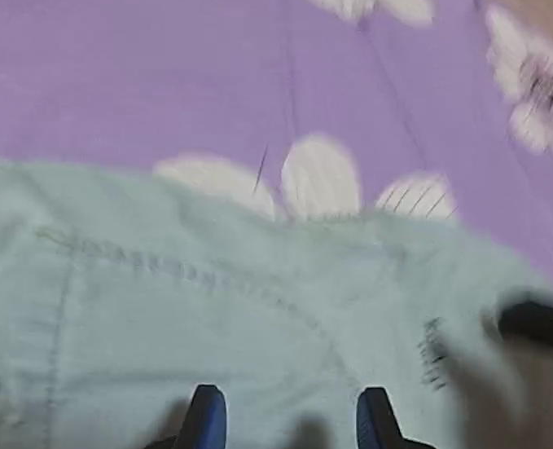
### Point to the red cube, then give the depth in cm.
Red cube not found.

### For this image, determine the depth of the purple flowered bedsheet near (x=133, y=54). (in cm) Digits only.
26.7

